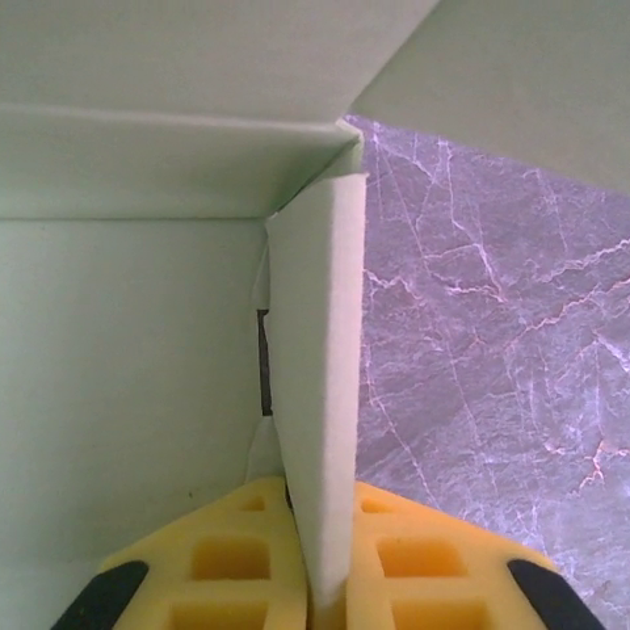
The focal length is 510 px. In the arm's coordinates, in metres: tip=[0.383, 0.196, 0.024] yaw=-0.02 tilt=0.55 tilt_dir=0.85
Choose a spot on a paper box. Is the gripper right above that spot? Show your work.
Paper box: pixel (133, 180)
Spot straight below the gripper: (314, 488)
Gap right in the picture ≈ -0.032 m
Gap up in the picture ≈ 0.055 m
Picture right, in the arm's axes = (cos(yaw), sin(yaw)) = (cos(-0.02), sin(-0.02)) = (1.000, -0.020)
Picture up, in the arm's axes = (-sin(yaw), cos(yaw)) = (0.020, 1.000)
Move = gap right · picture right + gap up · picture up = -0.032 · (1.000, -0.020) + 0.055 · (0.020, 1.000) = (-0.031, 0.056) m
Goal = tip + move = (0.383, 0.196) + (-0.031, 0.056) = (0.352, 0.252) m
Length of the move = √((-0.031)² + 0.056²) = 0.064 m
Lined up (within 0.02 m)? 0.064 ≥ 0.02, so no
